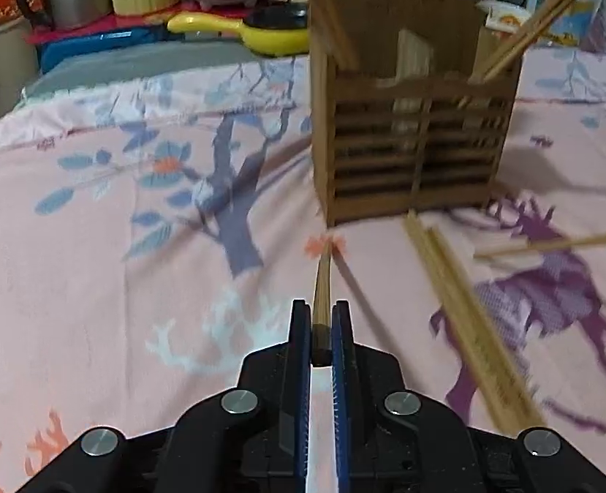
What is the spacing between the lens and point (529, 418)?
21.5 centimetres

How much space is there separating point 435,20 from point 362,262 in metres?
0.191

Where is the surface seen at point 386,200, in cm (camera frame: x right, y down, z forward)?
(6.3, -3.4, 33.5)

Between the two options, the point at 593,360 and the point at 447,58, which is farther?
the point at 447,58

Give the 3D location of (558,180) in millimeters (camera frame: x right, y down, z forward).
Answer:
(243, -59, 376)

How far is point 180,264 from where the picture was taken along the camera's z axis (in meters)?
0.307

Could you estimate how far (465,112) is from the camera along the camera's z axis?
0.294m

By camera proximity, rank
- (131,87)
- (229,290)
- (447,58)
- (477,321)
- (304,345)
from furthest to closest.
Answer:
(131,87)
(447,58)
(229,290)
(477,321)
(304,345)

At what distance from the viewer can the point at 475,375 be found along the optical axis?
241 mm

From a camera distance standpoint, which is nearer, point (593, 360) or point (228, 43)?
point (593, 360)

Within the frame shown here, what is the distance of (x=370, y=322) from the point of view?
0.274 metres

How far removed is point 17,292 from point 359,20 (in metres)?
0.322

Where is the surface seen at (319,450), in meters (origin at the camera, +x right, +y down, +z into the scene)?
(0.008, 0.105, 0.214)

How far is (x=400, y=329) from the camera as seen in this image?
0.885ft

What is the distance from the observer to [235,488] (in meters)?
0.069

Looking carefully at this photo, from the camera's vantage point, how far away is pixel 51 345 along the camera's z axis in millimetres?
253

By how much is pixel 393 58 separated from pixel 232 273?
19.8 centimetres

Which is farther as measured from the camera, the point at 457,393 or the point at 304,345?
the point at 457,393

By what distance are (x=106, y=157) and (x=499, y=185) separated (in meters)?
0.375

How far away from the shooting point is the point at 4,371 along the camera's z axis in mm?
235

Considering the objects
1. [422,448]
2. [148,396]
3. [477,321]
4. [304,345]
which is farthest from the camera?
[477,321]

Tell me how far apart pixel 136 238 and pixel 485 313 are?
253mm
